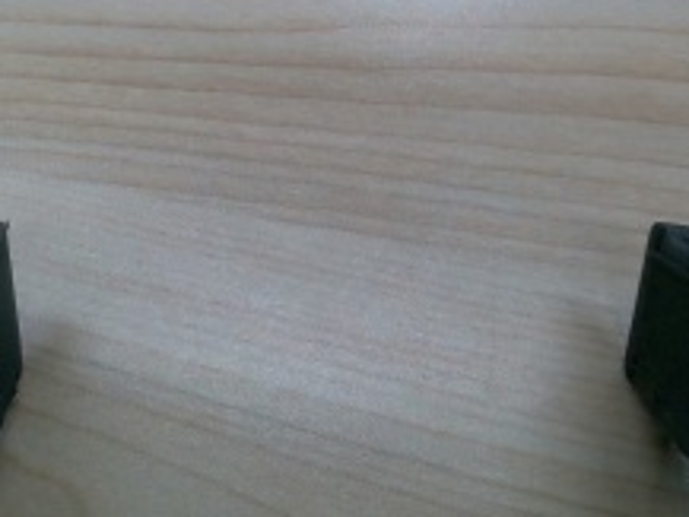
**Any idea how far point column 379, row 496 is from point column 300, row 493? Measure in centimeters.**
Roughly 1.0 cm.

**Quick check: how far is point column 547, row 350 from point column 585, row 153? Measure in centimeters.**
They're about 3.6 cm apart.

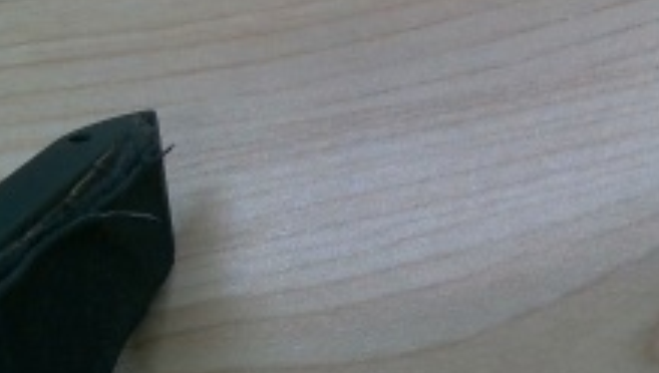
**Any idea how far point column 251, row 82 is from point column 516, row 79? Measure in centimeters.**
Roughly 4.4 cm.

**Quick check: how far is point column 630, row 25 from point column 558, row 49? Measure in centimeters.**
They're about 1.4 cm apart.

